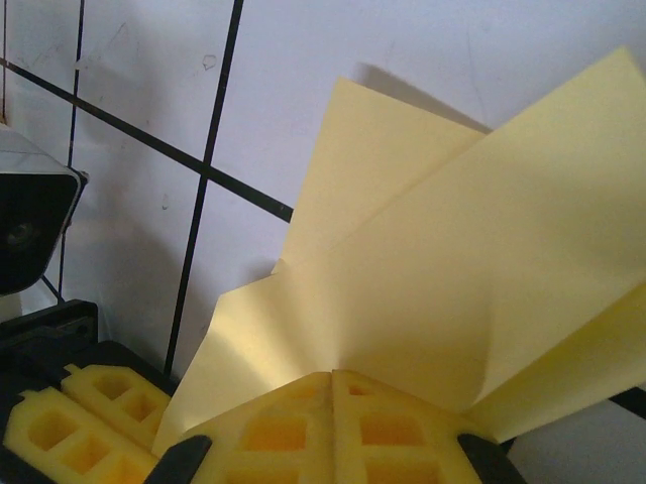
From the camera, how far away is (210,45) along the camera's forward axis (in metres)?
0.115

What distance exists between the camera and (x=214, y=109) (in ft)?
0.380

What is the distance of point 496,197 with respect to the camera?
2.56 inches

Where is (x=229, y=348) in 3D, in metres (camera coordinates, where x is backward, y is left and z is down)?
(-0.111, 0.026, 0.029)

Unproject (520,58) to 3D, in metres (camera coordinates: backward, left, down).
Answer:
(-0.066, -0.033, -0.031)

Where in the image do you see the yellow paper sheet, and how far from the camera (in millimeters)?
[455,251], 70 millimeters

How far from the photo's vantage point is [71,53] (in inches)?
6.81

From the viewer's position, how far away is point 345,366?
89mm

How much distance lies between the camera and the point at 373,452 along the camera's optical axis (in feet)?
0.193

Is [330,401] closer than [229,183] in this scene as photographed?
Yes

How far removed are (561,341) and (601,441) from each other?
0.72 inches

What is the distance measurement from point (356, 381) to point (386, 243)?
0.097ft

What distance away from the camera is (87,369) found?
0.125 metres

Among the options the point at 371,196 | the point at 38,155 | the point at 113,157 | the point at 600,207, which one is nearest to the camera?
the point at 600,207

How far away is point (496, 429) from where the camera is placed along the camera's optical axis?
70 millimetres

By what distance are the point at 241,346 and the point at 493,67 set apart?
0.087 m

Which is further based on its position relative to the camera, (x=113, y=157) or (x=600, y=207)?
(x=113, y=157)
